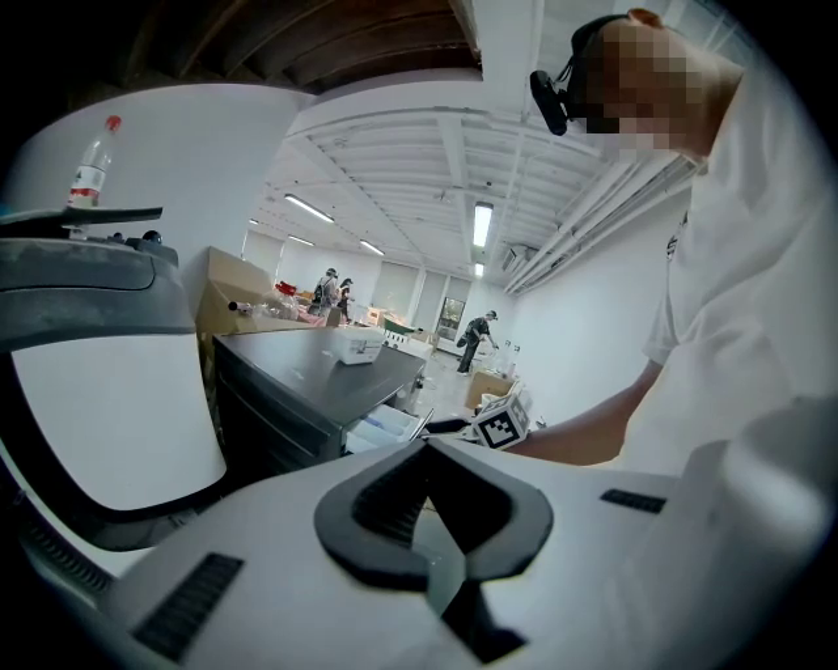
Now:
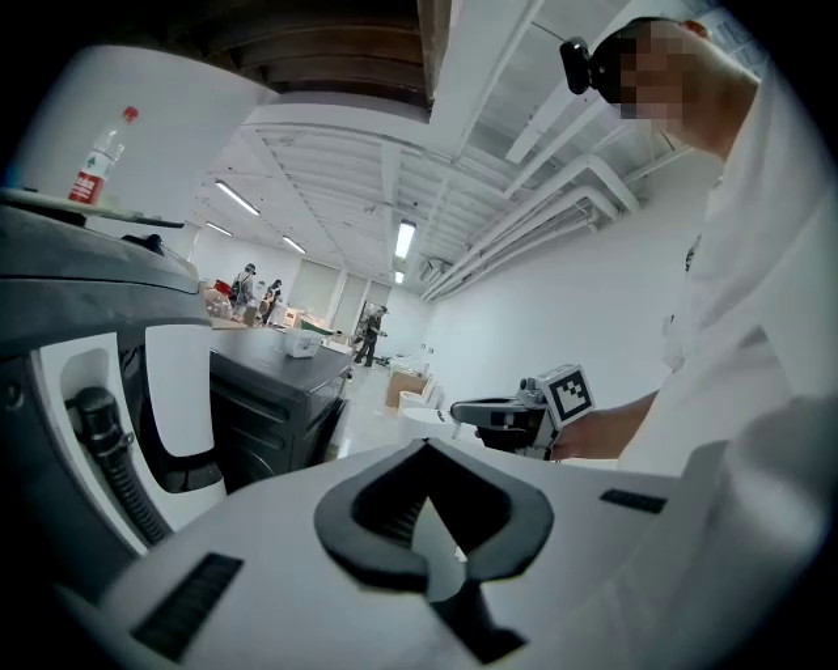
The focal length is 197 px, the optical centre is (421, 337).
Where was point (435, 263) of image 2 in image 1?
[518, 250]
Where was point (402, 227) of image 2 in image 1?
[478, 210]
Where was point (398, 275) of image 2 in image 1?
[478, 267]
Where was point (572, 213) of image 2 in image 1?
[679, 169]
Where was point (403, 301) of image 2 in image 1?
[485, 295]
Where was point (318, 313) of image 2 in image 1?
[400, 311]
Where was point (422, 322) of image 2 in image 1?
[506, 317]
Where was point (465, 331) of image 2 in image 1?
[558, 327]
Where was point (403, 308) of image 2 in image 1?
[486, 302]
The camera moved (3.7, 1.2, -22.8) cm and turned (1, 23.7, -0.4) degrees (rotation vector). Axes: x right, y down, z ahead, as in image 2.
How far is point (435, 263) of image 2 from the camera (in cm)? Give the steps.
Match in image 1: (518, 250)
Lens distortion: too large to triangulate
Depth by eye ≈ 362.6 cm
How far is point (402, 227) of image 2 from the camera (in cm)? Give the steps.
Match in image 1: (478, 210)
Lens distortion: too large to triangulate
Depth by eye ≈ 220.0 cm
